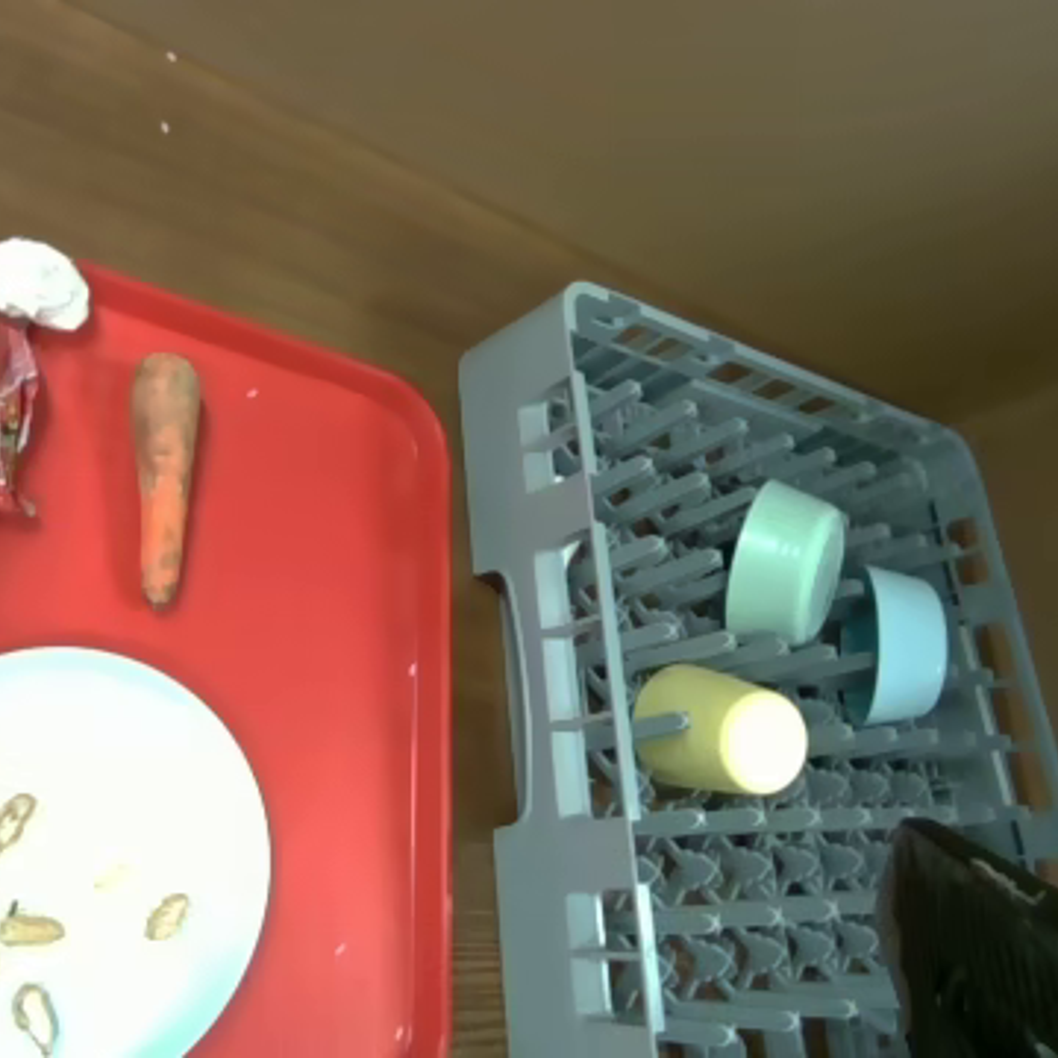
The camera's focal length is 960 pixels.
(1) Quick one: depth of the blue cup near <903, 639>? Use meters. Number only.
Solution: 0.638
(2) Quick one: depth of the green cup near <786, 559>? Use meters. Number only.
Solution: 0.610
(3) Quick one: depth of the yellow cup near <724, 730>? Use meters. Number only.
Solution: 0.518
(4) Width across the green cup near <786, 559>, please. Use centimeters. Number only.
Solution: 7.2
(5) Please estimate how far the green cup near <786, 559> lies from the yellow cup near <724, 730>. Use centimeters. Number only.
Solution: 14.6
